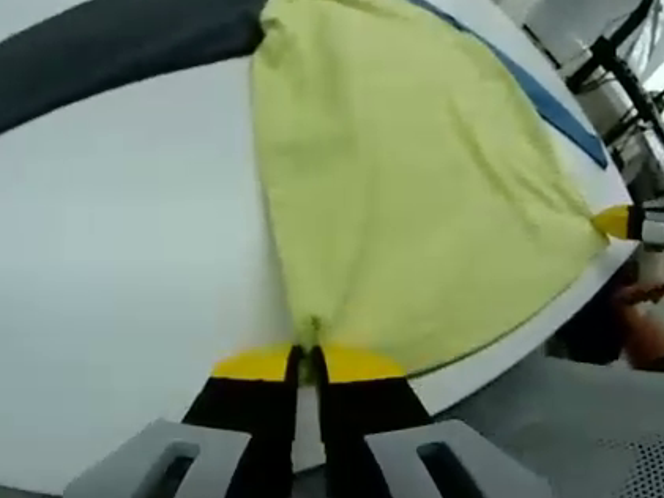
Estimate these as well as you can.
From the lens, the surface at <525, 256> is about 0.221 metres away.
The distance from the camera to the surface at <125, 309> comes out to 0.118 metres.
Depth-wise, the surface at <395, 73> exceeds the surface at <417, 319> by 0.073 metres.
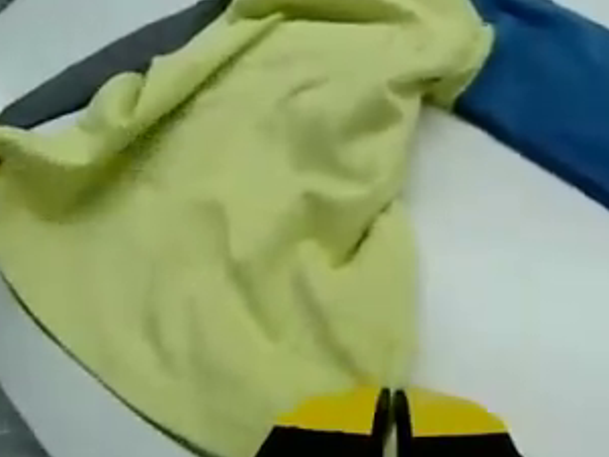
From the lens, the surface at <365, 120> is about 0.197 metres away.
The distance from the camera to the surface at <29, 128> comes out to 0.410 metres.
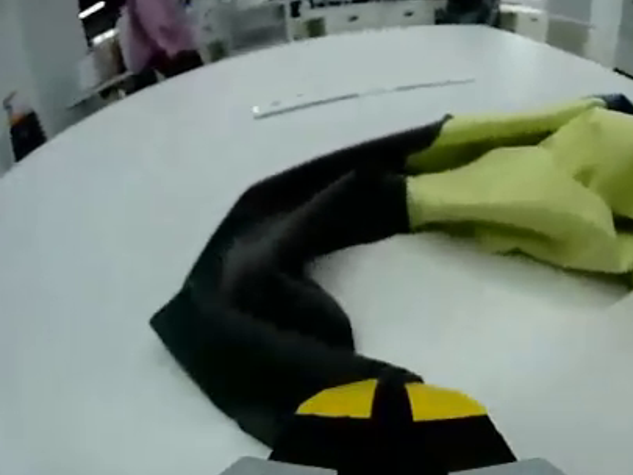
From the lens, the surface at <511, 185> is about 0.153 metres away.
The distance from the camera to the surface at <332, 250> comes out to 0.188 metres.
